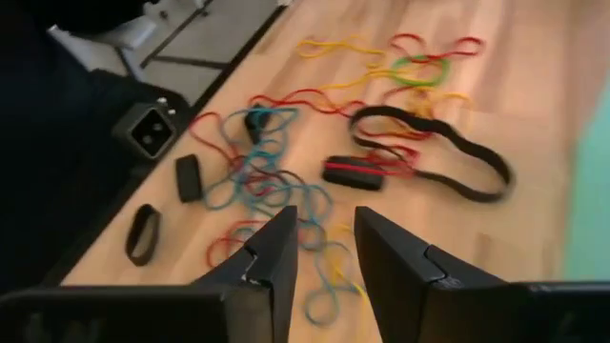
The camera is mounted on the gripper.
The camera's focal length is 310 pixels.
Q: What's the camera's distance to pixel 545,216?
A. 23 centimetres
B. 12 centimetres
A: A
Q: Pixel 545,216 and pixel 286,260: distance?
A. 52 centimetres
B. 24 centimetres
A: B
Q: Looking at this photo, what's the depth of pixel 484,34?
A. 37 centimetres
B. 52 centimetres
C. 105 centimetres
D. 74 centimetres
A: A
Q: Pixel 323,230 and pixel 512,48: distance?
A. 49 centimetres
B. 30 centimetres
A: B
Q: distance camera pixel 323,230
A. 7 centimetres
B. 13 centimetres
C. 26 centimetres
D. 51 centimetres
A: C
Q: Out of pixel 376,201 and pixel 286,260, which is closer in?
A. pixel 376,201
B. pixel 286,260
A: B
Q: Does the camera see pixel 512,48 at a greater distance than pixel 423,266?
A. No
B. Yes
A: B
